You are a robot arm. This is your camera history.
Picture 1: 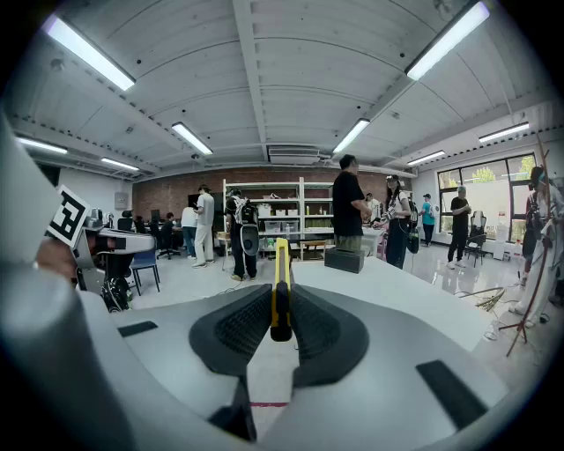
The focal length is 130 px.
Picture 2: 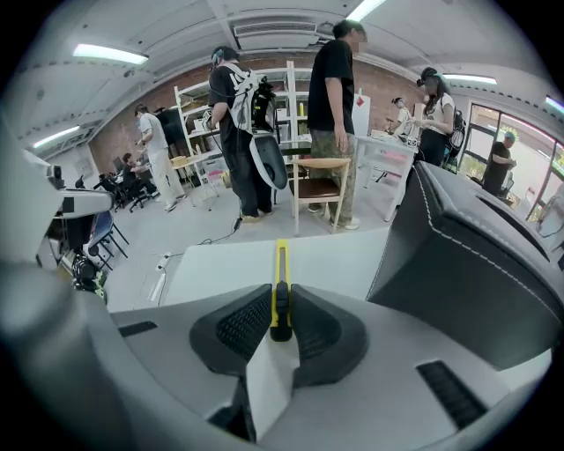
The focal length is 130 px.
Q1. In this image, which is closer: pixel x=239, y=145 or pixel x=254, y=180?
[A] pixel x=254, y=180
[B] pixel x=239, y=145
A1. B

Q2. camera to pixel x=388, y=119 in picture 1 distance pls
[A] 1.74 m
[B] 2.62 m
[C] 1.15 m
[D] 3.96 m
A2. A

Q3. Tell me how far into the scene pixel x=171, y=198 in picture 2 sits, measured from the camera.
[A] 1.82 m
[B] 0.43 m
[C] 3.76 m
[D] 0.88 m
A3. A

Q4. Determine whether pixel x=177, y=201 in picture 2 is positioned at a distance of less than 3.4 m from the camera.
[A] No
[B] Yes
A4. B

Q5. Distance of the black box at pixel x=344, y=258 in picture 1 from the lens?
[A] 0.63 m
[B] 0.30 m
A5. A

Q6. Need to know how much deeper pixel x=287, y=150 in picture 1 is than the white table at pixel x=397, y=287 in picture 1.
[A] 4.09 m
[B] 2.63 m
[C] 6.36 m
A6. B

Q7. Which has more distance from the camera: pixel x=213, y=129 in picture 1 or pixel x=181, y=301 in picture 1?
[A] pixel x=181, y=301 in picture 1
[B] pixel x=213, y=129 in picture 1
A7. B

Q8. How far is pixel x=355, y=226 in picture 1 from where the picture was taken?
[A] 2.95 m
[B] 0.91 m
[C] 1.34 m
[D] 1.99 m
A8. C

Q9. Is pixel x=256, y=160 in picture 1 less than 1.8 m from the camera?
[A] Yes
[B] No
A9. B

